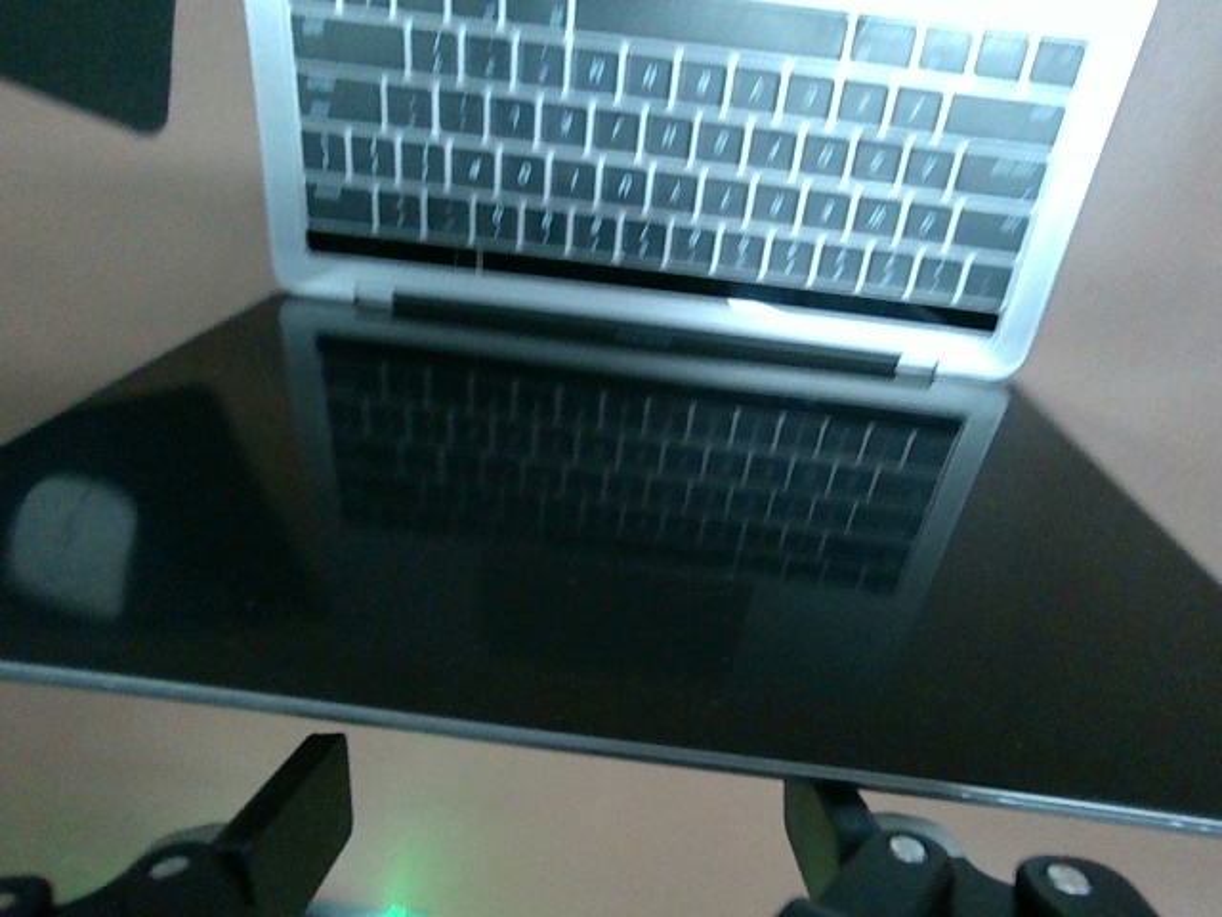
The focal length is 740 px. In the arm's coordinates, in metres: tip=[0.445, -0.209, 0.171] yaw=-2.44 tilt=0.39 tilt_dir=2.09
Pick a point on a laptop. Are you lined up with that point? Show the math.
Laptop: at (833, 180)
Where the gripper would land: (621, 430)
Error right in the image ≈ 0.078 m
Error up in the image ≈ 0.100 m
Image right, in the arm's axes = (cos(yaw), sin(yaw)) = (cos(-2.44), sin(-2.44)) = (-0.764, -0.645)
Image up, in the arm's axes = (-sin(yaw), cos(yaw)) = (0.645, -0.764)
Move = error right × image right + error up × image up = 0.078 × (-0.764, -0.645) + 0.100 × (0.645, -0.764) = (0.005, -0.127) m
Target = tip + move = (0.445, -0.209) + (0.005, -0.127) = (0.450, -0.336) m
Length of the move = √(0.005² + (-0.127)²) = 0.127 m
Lined up (within 0.02 m)? 0.127 ≥ 0.02, so no
